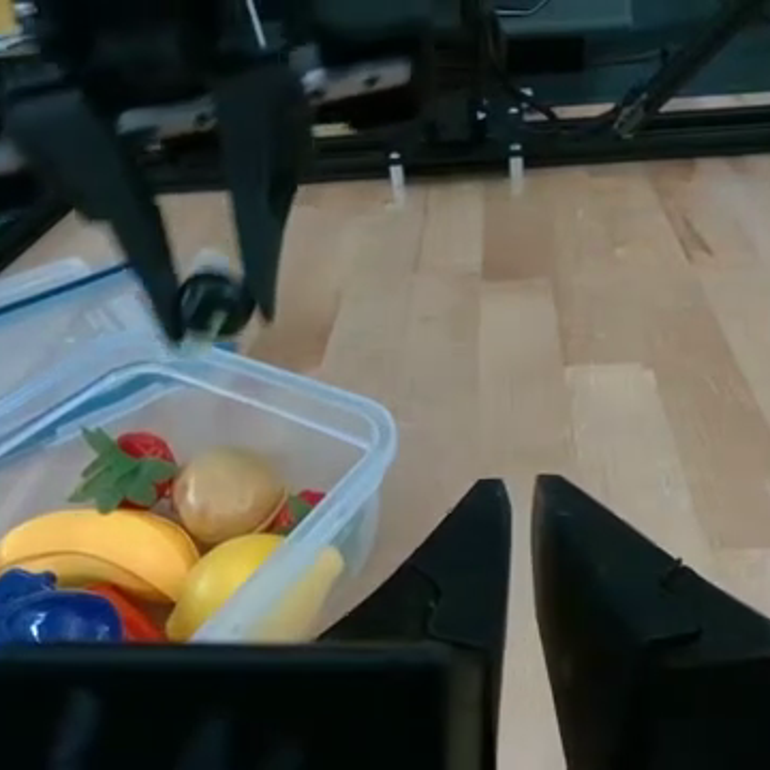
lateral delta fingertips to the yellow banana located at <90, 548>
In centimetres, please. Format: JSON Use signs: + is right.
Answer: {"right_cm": -14.8}
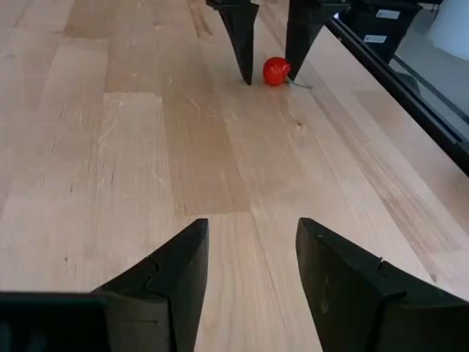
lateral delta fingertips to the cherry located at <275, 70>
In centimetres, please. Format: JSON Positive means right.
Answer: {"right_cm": 4.1}
